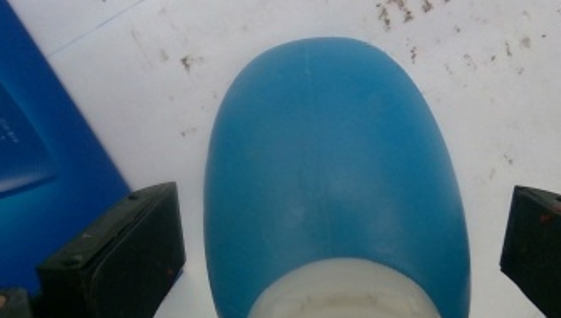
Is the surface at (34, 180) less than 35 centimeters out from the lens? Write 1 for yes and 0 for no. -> 1
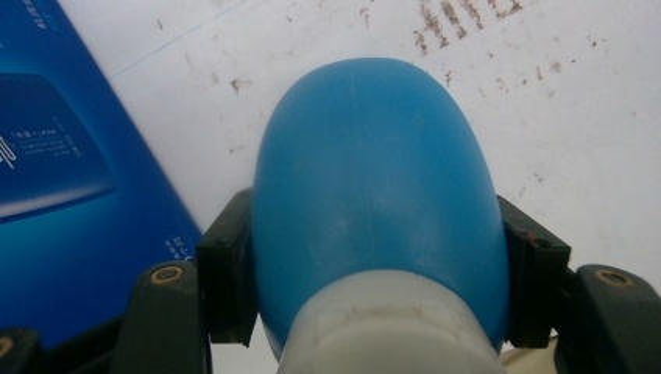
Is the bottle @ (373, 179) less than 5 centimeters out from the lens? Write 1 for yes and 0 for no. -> 0
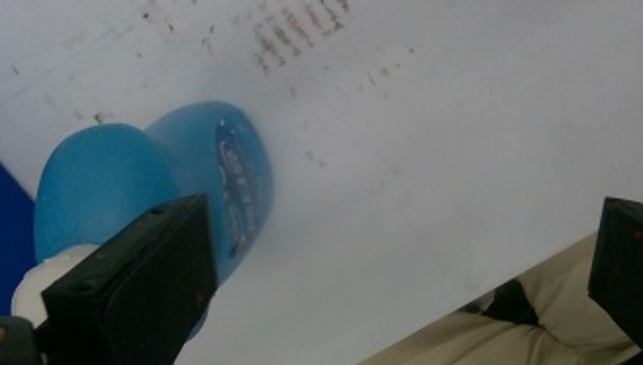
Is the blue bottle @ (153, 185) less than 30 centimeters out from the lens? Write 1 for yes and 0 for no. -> 1
